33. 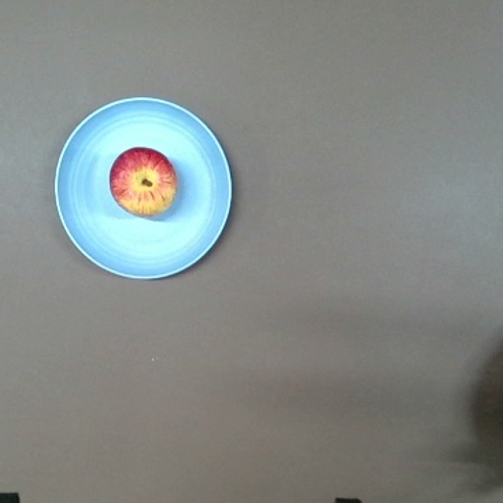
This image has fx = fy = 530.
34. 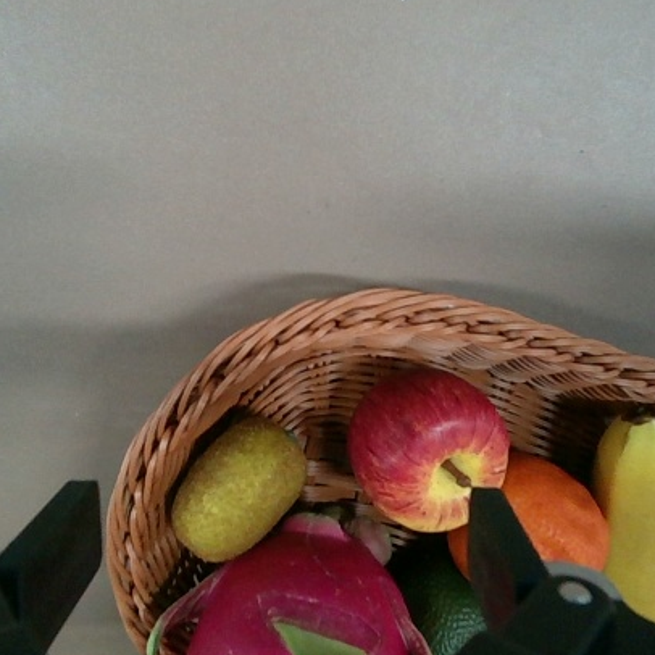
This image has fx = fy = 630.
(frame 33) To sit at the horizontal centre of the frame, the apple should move right.
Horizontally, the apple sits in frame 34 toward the right.
